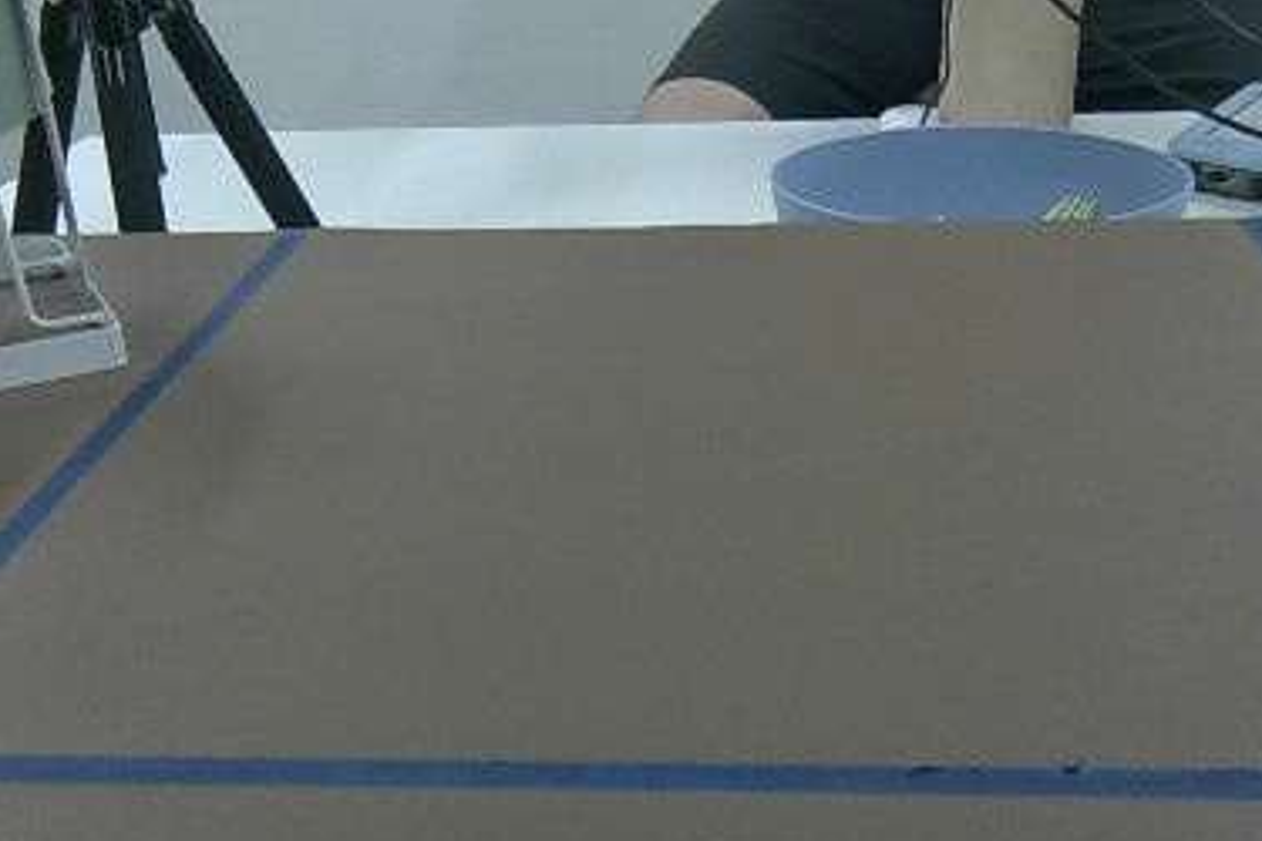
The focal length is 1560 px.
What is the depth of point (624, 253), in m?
0.636
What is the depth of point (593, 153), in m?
1.207
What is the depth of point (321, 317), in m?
0.579
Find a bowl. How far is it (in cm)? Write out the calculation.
Position in the image: (906, 173)
Edge pixels: (775, 173), (1193, 173)
Size in the image = 1193 − 775 = 418 px
Actual size ≈ 19.7 cm
Depth = focal length × actual size ÷ size in the image = 1560 × 19.7 ÷ 418 = 73.5 cm
